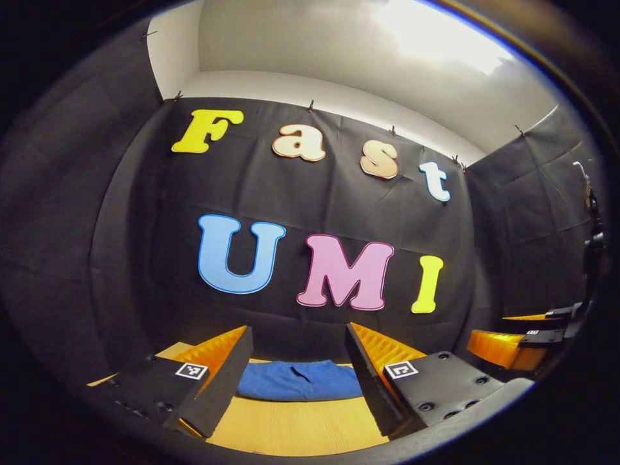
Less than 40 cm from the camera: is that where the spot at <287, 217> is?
Nope
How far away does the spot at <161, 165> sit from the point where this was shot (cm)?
64.9 cm
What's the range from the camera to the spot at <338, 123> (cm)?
84.7 cm
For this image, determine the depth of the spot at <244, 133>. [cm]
74.1 cm
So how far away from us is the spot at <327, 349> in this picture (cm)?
68.9 cm
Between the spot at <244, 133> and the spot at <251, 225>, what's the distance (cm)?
45.5 cm
